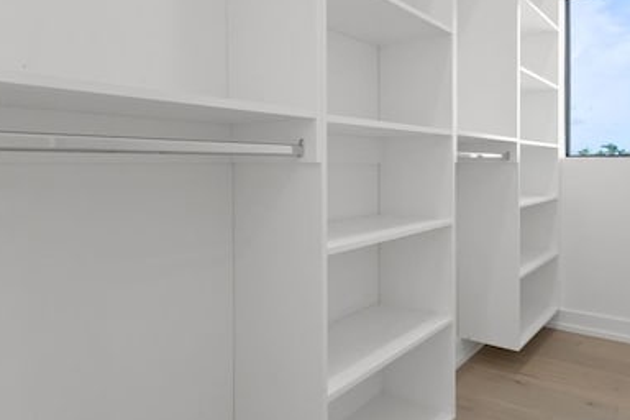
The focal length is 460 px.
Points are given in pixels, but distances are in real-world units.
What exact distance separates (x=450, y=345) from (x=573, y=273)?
1.57 meters

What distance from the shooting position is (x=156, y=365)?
1285 millimetres

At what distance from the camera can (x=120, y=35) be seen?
1.15m

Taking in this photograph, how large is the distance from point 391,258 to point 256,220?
712mm

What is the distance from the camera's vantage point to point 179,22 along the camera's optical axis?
1244mm

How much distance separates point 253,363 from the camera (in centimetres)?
138

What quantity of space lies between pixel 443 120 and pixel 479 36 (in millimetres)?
890

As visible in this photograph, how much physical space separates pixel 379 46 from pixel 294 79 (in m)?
0.76

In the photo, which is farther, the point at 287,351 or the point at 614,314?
the point at 614,314

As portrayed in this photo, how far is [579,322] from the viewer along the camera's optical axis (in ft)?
9.05

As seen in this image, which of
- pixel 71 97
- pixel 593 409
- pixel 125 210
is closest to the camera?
pixel 71 97

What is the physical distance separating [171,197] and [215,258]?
0.21m

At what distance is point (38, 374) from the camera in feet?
3.61

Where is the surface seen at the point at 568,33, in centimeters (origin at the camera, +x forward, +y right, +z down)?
(275, 169, -118)

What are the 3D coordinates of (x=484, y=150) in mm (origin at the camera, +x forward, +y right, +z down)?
(2191, 856, -300)

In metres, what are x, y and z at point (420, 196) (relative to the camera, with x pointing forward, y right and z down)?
(1.72, 0.41, -0.05)

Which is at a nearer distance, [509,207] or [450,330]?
[450,330]

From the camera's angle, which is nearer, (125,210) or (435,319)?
(125,210)

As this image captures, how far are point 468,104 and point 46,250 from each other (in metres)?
1.91

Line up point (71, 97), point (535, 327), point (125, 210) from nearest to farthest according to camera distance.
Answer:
point (71, 97), point (125, 210), point (535, 327)

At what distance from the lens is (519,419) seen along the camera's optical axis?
75.5 inches

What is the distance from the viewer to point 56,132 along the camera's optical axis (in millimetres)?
1086

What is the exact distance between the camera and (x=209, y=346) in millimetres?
1382
